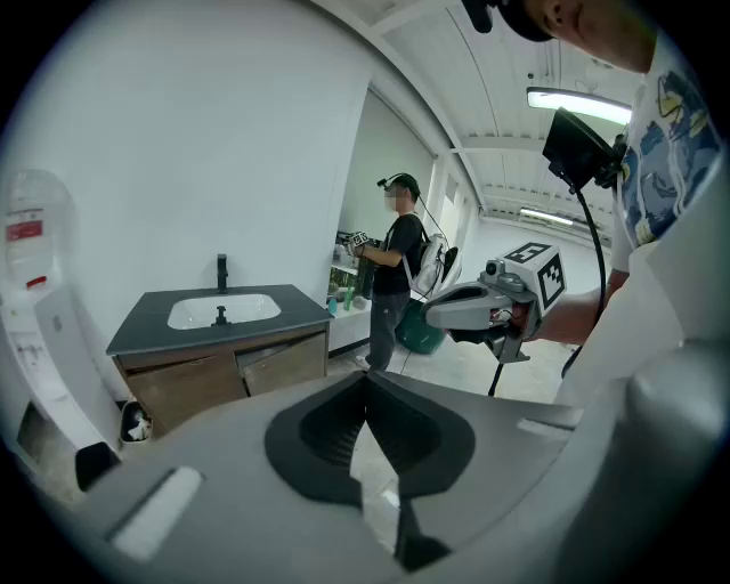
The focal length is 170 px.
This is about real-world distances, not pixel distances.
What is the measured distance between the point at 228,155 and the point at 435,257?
1.21 m

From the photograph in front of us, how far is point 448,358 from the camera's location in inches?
70.69

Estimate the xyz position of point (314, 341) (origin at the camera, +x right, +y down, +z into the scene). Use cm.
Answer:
(-20.9, 20.9, 67.1)

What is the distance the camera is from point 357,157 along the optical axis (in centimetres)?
114.8

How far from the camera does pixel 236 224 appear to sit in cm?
69.3

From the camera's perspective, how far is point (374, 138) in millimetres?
1174

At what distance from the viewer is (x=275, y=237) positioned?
33.68 inches

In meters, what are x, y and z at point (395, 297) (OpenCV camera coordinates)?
(0.175, 0.039, 1.004)

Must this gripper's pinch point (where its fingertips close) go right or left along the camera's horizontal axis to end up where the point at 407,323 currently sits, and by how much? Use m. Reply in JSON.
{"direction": "right", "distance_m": 0.445}

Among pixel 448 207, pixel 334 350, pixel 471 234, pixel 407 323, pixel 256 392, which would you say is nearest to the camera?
pixel 256 392

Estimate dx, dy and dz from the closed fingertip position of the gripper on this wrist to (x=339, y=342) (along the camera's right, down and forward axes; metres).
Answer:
(-0.243, 0.417, 1.391)

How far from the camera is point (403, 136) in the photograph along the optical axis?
136.5cm

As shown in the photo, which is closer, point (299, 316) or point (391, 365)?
point (299, 316)

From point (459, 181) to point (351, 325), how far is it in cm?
263.0

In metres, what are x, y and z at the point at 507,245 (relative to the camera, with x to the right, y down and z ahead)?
(3.086, -0.980, 3.076)

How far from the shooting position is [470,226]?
10.073ft

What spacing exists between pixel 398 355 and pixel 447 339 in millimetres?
891

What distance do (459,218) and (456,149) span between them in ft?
4.38

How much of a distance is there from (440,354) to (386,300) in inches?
51.88

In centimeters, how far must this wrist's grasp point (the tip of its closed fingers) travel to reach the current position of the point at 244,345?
55.3

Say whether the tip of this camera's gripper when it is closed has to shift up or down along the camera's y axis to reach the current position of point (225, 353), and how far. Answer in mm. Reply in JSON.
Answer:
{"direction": "down", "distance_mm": 143}

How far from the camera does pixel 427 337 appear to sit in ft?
5.66

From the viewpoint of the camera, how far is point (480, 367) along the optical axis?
1698 mm

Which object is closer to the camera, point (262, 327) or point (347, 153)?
point (262, 327)

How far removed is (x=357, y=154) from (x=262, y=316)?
52.06 inches

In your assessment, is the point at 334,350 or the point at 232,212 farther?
the point at 334,350

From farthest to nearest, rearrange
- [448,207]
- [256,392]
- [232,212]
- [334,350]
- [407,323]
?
[448,207]
[407,323]
[334,350]
[232,212]
[256,392]
